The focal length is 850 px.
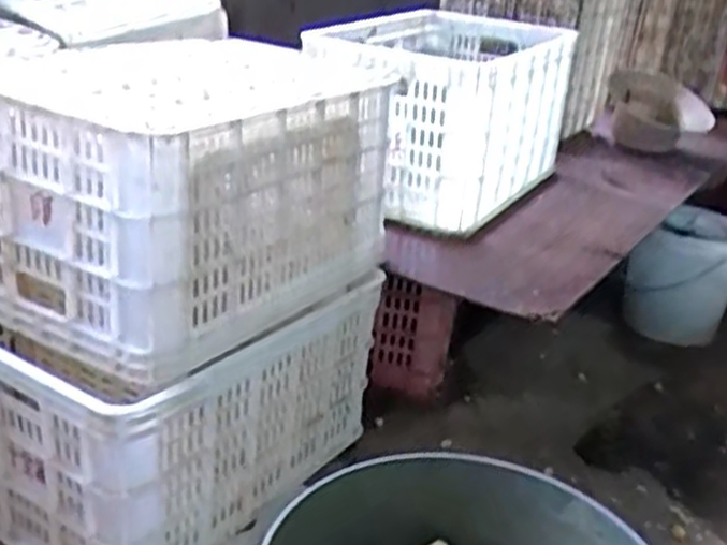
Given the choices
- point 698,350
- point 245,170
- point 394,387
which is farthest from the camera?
point 698,350

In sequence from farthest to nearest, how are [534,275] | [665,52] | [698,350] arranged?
[665,52] → [698,350] → [534,275]

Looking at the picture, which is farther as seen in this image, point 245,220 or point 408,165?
point 408,165

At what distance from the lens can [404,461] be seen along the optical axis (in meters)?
0.703

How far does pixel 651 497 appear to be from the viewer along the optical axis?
132.6cm

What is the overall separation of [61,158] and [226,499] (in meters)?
0.486

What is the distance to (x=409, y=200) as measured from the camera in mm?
1436

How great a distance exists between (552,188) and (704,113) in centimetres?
56.1

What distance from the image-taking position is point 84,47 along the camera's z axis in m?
1.147

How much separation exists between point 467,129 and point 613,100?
0.986 metres

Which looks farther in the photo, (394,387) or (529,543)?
(394,387)

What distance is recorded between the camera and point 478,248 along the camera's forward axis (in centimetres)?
144.3

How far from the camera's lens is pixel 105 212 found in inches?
35.53

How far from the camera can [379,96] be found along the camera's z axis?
3.897ft

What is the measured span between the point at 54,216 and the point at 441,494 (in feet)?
1.750

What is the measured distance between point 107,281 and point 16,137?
7.21 inches

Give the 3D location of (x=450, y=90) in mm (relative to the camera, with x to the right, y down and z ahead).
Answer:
(137, -286, 1329)

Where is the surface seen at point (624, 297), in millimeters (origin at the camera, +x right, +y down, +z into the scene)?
(578, 56, 1856)

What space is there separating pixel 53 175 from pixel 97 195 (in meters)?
0.070

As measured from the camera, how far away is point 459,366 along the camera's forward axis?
71.36 inches

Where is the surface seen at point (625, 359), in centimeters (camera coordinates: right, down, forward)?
(58.4, 19.5, 186.8)

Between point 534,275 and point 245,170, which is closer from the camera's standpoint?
point 245,170

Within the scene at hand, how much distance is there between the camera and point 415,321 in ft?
4.892
